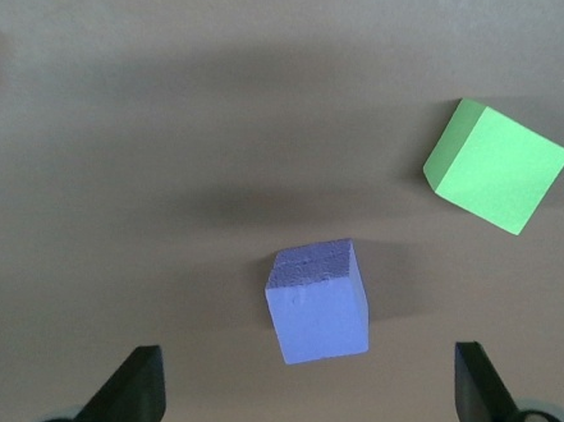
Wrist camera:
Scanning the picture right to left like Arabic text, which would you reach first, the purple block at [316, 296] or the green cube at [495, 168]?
The green cube.
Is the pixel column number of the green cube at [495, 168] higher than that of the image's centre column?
Yes.
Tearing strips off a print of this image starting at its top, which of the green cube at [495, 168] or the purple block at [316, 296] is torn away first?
The green cube.
